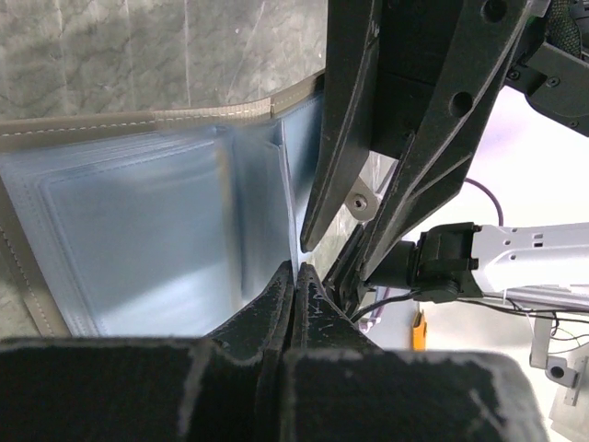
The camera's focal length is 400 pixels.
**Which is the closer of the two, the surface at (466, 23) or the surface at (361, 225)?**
surface at (466, 23)

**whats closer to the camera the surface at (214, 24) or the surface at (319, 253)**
surface at (214, 24)

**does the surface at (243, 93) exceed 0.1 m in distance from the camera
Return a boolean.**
True

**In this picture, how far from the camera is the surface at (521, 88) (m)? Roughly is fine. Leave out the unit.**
0.22

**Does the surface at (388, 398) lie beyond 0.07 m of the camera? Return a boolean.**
False

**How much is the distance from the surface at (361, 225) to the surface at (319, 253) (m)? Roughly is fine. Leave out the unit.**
0.12

